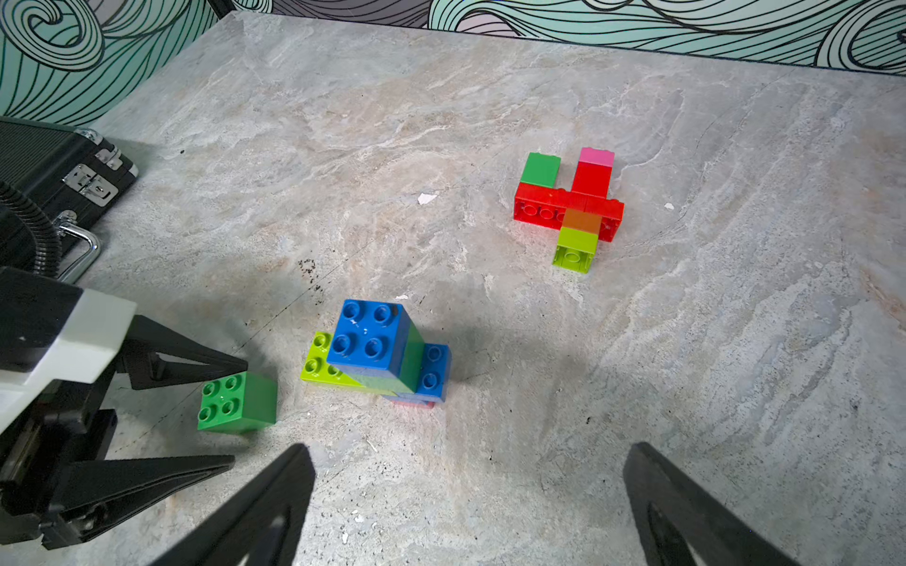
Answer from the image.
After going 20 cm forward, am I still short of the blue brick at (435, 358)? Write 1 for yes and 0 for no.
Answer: 0
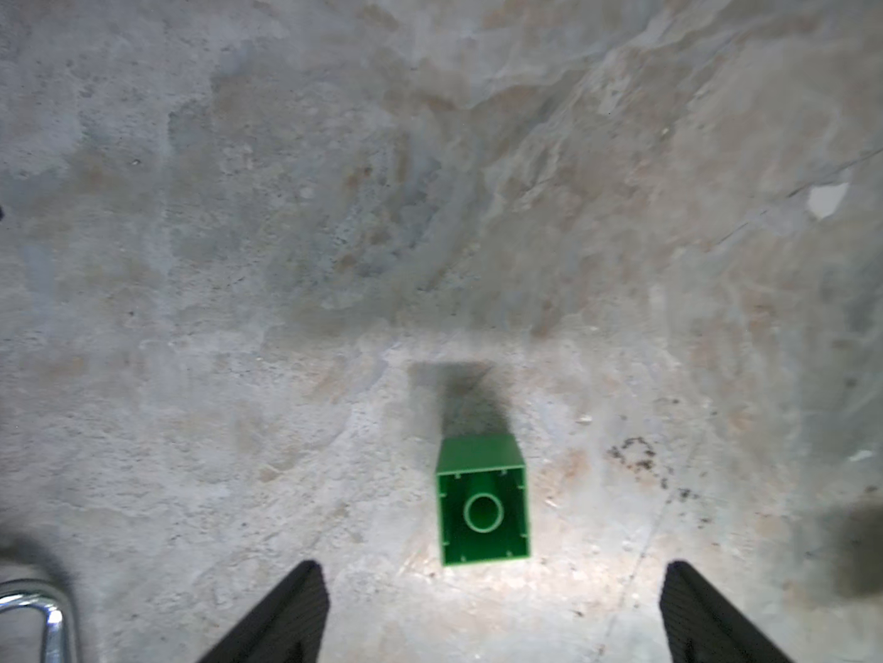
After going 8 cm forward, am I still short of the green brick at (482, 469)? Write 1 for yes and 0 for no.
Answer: 0
